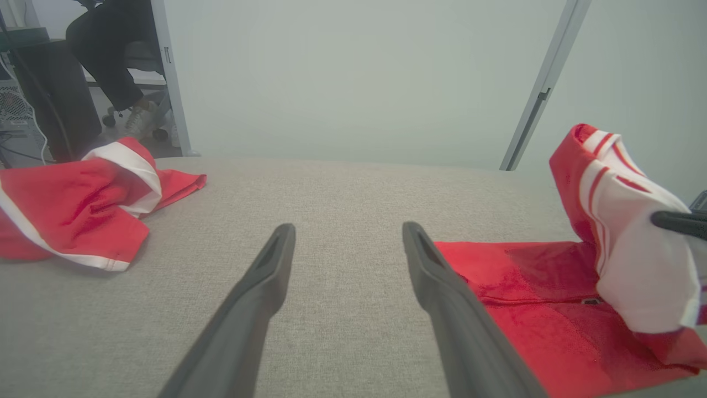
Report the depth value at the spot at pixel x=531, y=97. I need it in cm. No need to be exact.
Approximately 78 cm
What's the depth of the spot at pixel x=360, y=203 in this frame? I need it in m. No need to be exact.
Approximately 0.37 m
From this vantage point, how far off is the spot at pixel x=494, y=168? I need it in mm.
Approximately 903 mm
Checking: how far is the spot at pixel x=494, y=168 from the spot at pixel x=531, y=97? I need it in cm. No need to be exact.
Approximately 24 cm
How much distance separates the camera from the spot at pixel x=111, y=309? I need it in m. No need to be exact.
Approximately 0.21 m
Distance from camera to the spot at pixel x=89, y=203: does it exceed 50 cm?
No
